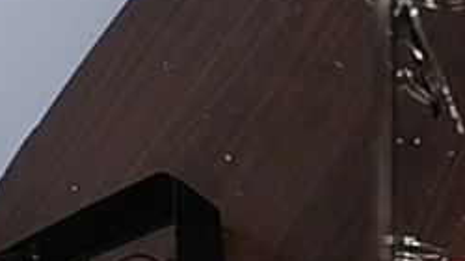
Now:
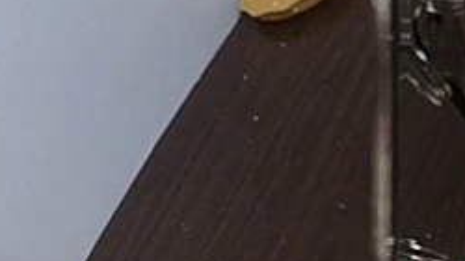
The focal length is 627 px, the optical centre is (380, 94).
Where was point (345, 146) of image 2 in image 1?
out of view
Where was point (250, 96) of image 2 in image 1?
out of view
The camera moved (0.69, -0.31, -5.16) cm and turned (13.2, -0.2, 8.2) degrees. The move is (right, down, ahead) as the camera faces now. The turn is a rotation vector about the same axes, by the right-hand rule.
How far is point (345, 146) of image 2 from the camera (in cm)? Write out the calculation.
In image 1: out of view, so can't triangulate
Estimated depth ≈ 55.9 cm
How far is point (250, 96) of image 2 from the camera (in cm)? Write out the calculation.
In image 1: out of view, so can't triangulate
Estimated depth ≈ 69.9 cm
